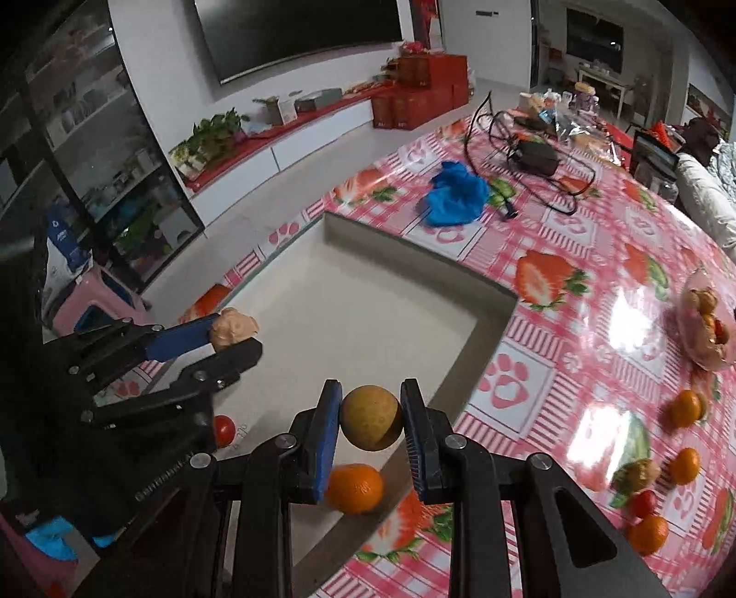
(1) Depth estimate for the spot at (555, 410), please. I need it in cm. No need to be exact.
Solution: Roughly 17 centimeters
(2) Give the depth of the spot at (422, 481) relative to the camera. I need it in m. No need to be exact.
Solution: Roughly 0.06 meters
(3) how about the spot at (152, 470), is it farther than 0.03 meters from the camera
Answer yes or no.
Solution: Yes
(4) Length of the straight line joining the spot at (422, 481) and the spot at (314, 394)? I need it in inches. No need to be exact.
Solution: Roughly 6 inches
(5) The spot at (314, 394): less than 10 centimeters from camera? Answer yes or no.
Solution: No
